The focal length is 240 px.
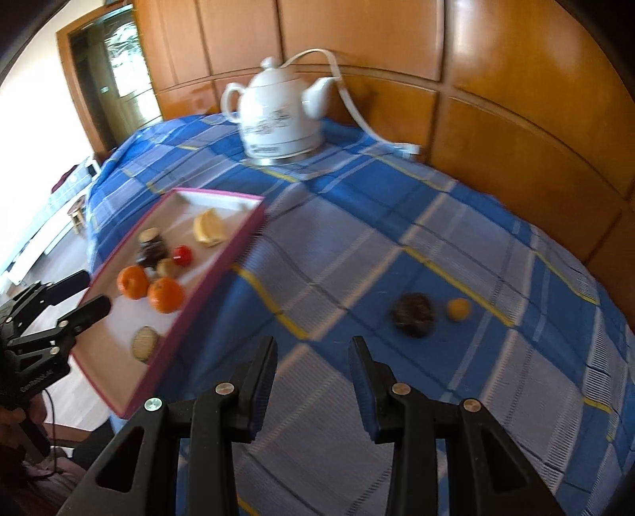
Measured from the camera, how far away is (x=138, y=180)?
1.565 feet

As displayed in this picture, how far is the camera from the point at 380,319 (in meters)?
0.229

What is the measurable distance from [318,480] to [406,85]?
55.9 cm

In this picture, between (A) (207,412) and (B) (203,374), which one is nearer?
(A) (207,412)

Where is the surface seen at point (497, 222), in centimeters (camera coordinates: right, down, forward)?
(28.7, -8.5, 29.3)

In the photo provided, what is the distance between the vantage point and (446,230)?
0.289 m

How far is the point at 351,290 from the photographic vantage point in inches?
9.77

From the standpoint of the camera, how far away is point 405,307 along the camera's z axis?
21.1 cm

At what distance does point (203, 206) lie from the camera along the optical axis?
344 mm

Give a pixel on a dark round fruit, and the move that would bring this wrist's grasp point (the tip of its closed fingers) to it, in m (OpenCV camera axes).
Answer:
(413,316), offset (0.089, -0.002, 0.075)

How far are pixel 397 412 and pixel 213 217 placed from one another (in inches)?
11.71

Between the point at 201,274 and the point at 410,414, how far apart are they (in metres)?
0.263

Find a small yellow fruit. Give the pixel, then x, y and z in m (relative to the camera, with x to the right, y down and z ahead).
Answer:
[458,309], at (0.146, 0.032, 0.212)

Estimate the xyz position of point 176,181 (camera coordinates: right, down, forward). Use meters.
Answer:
(-0.262, -0.183, 0.390)

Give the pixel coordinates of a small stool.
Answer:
[77,212]

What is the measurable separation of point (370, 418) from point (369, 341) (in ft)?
0.492

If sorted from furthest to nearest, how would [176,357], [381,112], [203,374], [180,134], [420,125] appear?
[180,134] → [381,112] → [420,125] → [176,357] → [203,374]

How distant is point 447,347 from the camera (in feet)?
0.678

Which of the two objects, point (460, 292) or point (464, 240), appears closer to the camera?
point (460, 292)

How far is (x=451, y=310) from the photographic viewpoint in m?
0.216
